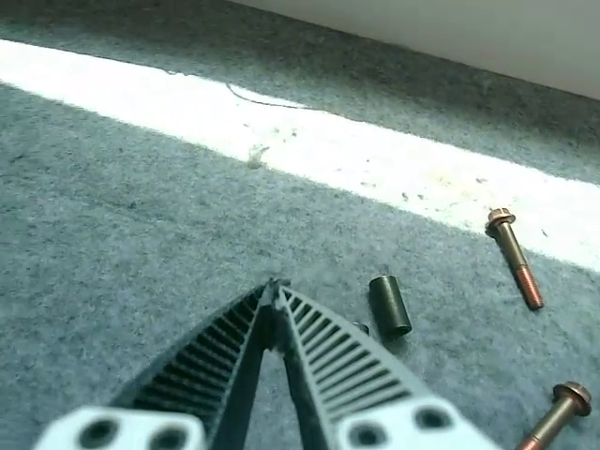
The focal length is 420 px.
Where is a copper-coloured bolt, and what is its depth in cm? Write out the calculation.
Pixel: (499, 229)
Opposite edges: (495, 209), (528, 306)
Size in pixels = √((528 − 495)² + (306 − 209)²) = 102 px
True size ≈ 7.2 cm
Depth = focal length × true size ÷ size in pixels = 420 × 7.2 ÷ 102 = 29.6 cm
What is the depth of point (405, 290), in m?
0.28
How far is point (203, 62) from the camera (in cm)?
38.7
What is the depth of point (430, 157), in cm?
36.1
